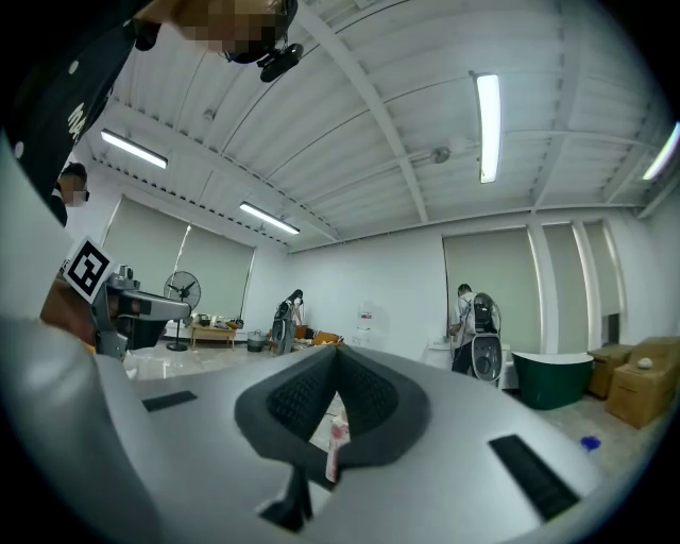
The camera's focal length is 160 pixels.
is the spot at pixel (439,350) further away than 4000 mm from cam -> nope
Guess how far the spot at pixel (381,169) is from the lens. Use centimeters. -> 172.7 cm
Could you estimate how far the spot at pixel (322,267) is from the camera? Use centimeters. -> 377.9 cm
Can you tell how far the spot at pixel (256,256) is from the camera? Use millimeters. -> 3881 mm
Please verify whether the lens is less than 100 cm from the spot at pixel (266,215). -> nope
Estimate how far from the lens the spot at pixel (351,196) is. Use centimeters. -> 233.8 cm
